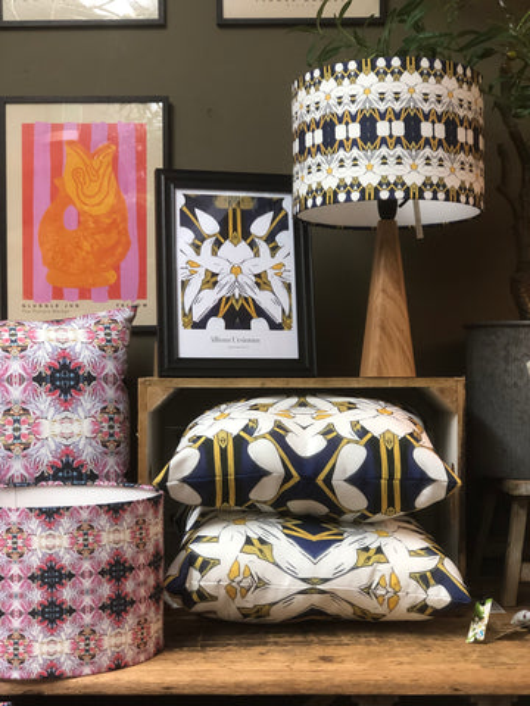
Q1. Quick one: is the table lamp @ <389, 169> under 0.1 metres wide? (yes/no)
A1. no

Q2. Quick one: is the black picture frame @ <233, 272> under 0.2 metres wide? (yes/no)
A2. no

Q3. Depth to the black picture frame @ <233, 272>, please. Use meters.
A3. 2.13 metres

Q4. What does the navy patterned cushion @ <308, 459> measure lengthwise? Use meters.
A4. 0.41 metres

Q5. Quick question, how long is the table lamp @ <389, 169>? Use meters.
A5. 0.49 metres

